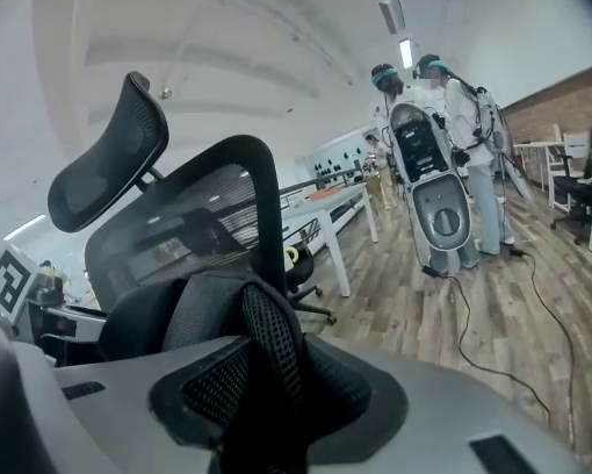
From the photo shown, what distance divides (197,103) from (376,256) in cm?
454.1

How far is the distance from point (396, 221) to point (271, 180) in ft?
9.84

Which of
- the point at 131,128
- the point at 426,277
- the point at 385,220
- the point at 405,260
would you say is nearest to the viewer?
the point at 131,128

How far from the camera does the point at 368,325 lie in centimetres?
102.8

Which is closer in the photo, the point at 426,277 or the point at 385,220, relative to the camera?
the point at 426,277

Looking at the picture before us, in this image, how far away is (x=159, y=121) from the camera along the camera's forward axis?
0.17m

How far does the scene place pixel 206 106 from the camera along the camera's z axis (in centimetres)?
327.3

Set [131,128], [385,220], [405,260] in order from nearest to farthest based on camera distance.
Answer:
[131,128] < [405,260] < [385,220]

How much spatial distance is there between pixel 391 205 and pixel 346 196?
2.63m

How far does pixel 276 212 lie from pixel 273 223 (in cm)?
1.6

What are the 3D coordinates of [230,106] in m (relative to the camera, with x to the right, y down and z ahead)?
(-1.576, -3.335, 3.718)

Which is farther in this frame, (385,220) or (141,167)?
(385,220)

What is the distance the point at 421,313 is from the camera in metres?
0.94

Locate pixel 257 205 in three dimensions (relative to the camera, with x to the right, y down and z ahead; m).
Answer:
(-0.052, -0.044, 0.232)

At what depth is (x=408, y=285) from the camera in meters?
1.24

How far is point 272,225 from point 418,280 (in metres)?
1.47

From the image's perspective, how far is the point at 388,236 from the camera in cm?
226.5

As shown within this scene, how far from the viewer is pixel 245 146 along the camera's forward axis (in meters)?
0.23

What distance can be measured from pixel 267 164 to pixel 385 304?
1.28 m

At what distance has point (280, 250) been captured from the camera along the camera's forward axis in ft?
0.74

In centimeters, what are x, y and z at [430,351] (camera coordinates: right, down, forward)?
(70.7, 57.0, 69.0)

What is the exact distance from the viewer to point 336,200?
1.38m
